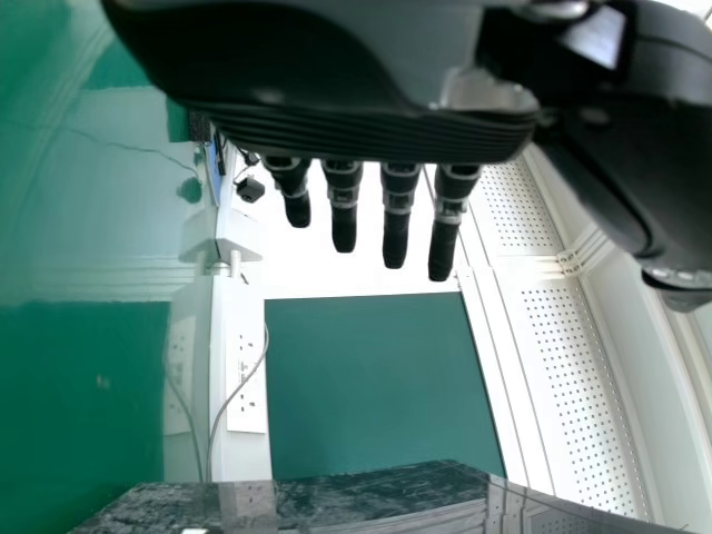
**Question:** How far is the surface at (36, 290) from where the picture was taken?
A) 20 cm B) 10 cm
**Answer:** A

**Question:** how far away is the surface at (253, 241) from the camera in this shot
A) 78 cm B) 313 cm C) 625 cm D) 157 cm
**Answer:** A

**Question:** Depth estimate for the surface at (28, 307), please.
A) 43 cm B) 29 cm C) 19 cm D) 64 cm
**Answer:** C

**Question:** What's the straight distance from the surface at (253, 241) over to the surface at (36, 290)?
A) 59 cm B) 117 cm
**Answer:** A

